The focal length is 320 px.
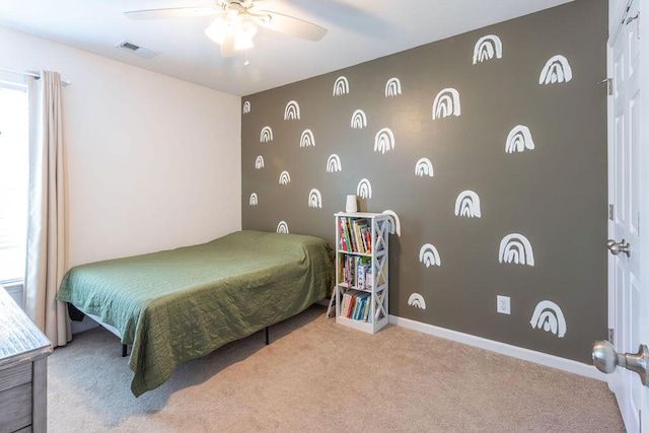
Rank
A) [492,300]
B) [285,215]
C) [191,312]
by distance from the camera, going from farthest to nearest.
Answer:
1. [285,215]
2. [492,300]
3. [191,312]

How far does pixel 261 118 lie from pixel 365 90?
1376 millimetres

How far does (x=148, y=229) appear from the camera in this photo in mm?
3092

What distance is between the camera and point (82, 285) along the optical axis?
2.23 m

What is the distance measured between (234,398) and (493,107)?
252cm

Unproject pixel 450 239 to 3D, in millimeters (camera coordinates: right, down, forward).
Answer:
(984, 182, 2492)

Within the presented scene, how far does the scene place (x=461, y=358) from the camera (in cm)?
222

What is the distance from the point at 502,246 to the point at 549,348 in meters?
0.71

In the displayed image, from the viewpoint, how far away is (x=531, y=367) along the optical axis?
2.10m

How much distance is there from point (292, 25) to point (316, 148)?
1.49 meters

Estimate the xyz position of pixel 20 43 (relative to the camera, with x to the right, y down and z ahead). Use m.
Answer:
(-2.21, -1.26, 2.33)

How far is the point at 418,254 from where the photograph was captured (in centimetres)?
266

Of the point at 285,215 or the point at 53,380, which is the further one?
the point at 285,215

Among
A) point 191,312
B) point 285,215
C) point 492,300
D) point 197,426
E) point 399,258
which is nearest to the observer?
point 197,426

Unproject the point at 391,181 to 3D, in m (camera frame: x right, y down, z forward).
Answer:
(0.58, -0.31, 2.77)

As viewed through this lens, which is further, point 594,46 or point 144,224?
point 144,224

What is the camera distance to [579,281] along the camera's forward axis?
6.62 ft

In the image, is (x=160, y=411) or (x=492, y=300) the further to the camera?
(x=492, y=300)

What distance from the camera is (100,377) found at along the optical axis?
2012 millimetres

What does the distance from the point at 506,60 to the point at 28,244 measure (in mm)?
3626

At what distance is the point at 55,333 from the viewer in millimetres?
2365

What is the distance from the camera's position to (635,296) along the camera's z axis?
4.16 ft

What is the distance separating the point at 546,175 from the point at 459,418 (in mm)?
1579
